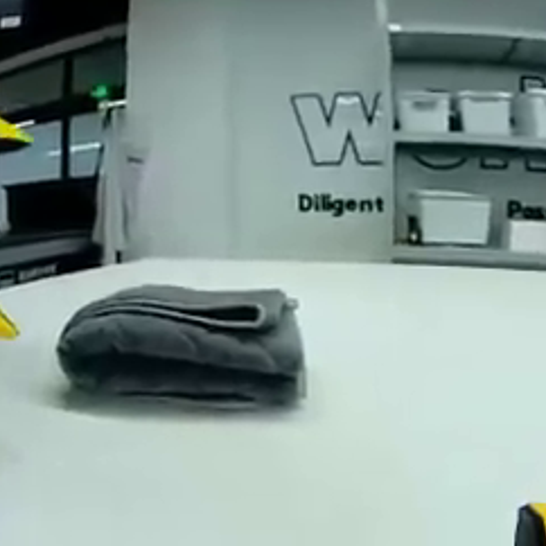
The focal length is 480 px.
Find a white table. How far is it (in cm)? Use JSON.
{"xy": [395, 495], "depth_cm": 21.8}
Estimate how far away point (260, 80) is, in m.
2.856
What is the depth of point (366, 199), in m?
2.804
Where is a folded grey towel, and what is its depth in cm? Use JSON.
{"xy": [181, 344], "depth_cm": 31.8}
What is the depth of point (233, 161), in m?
2.895
